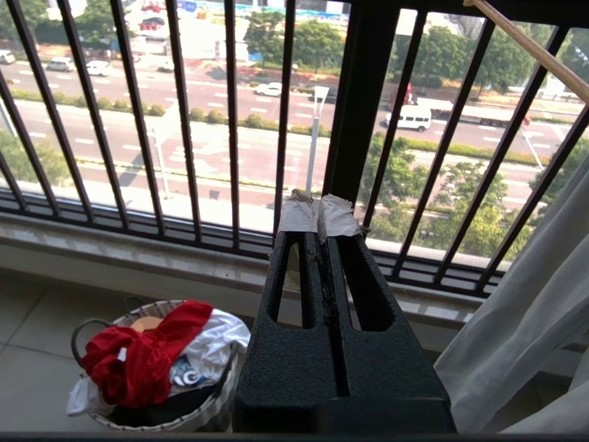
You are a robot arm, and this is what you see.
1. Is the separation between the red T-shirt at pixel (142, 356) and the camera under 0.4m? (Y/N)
N.
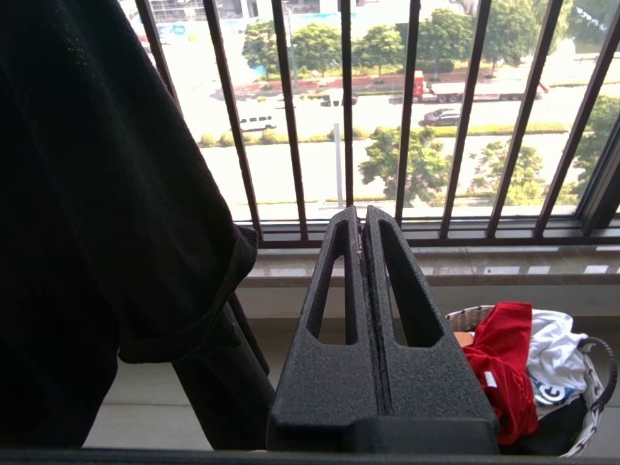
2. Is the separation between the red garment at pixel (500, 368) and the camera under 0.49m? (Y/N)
N.
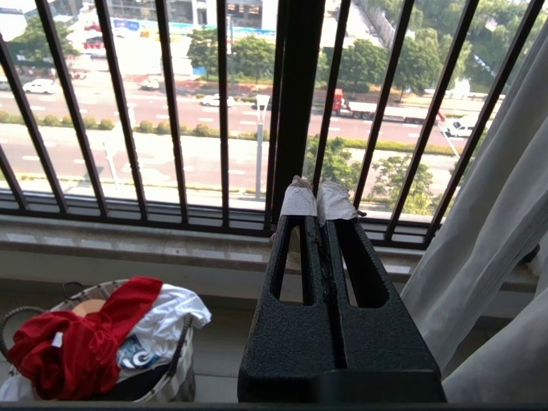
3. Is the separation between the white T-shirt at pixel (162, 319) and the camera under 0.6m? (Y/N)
N.
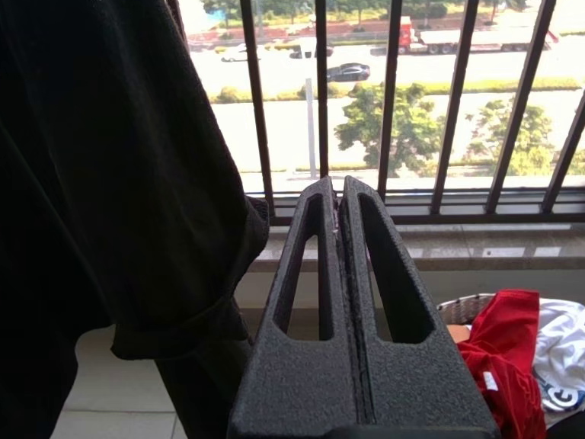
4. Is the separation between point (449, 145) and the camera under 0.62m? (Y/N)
N.
